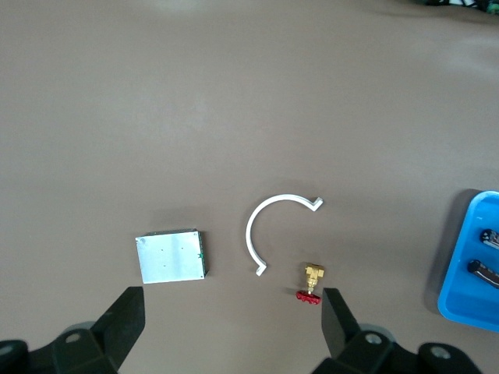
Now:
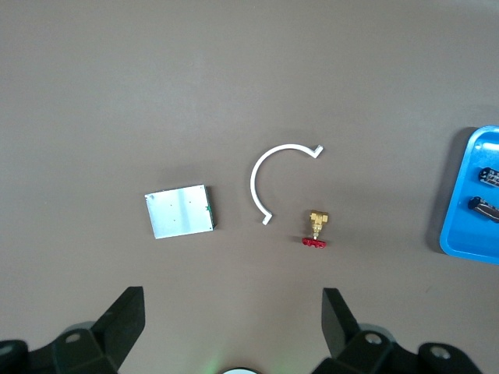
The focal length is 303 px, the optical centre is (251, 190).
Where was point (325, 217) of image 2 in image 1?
[321, 272]
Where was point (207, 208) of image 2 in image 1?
[199, 255]
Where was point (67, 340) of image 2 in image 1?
on the gripper
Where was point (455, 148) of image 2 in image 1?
[456, 209]
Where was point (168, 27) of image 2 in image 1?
[171, 69]
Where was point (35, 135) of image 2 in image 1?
[25, 168]
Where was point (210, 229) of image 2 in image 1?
[201, 277]
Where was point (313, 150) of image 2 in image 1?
[313, 203]
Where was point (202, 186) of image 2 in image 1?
[196, 233]
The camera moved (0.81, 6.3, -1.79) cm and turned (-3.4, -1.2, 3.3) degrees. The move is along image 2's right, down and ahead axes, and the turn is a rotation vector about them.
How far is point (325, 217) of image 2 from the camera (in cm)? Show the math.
In image 1: (321, 272)
Lens distortion: small
Without the rotation = (321, 272) rotated by (3.4, 1.2, -3.3) degrees = (331, 249)
Shift in y = 249 − 217 = 32 px
Pixels from centre = 249 − 190 = 59 px
Depth = (focal length × move down − pixels from centre × move ahead) / shift = (303 × 6.3 − 59 × (-1.79)) / 32 = (1908.9 − (-105.61)) / 32 = 2014.51 / 32 = 63.0 cm
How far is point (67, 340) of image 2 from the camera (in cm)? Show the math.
In image 1: it moves with the camera, so can't triangulate
Depth ≈ 10.2 cm
